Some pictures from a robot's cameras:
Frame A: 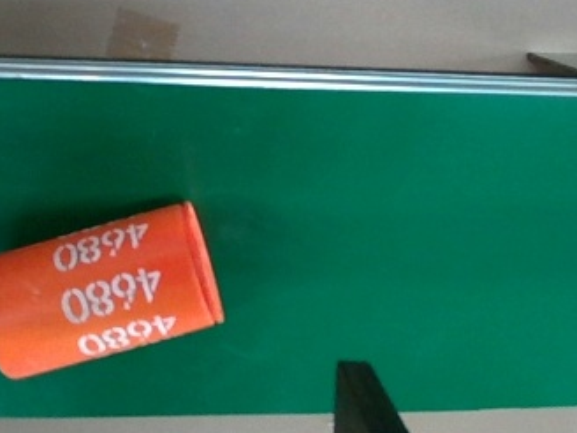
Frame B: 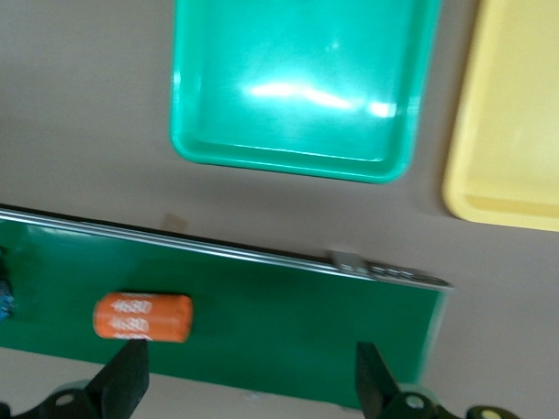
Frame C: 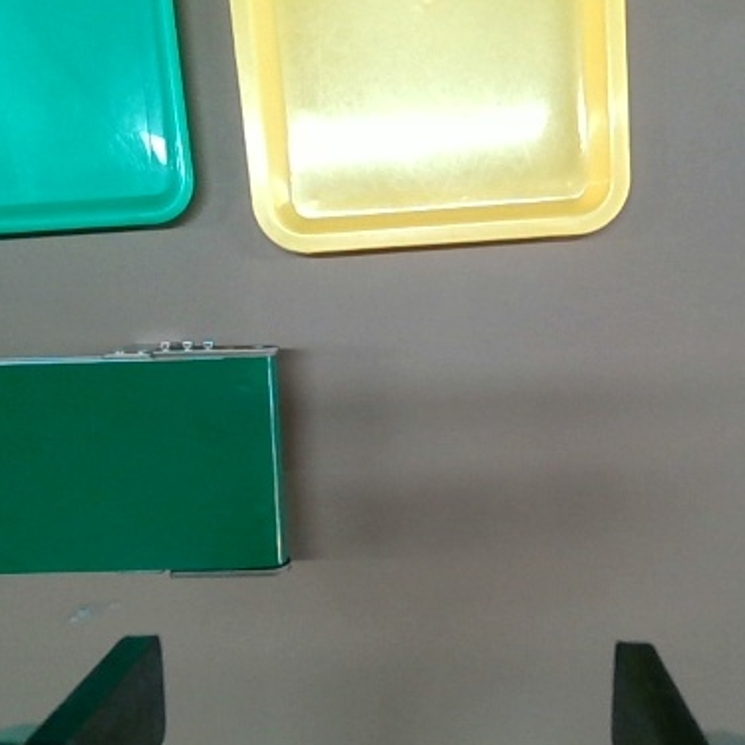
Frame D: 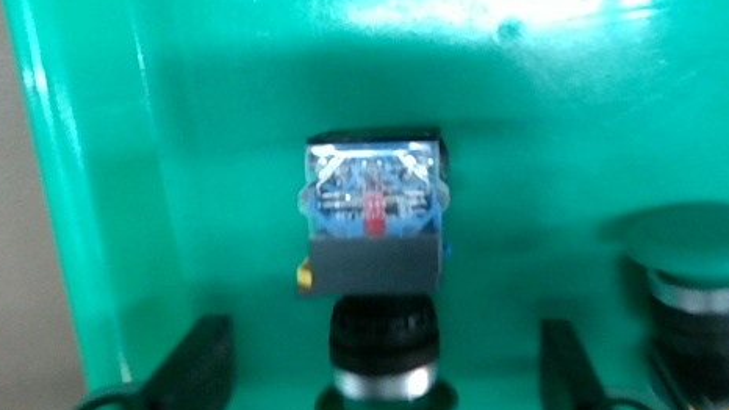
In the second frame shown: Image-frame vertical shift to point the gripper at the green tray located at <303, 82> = Up.
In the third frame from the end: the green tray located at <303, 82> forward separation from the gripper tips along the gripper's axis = 9.1 inches.
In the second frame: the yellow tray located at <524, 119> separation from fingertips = 14.9 inches.
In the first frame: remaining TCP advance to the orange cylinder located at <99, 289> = 2.7 inches.
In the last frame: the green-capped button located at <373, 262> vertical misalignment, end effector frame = 1.0 inches up.
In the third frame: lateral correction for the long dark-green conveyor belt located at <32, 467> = Left.
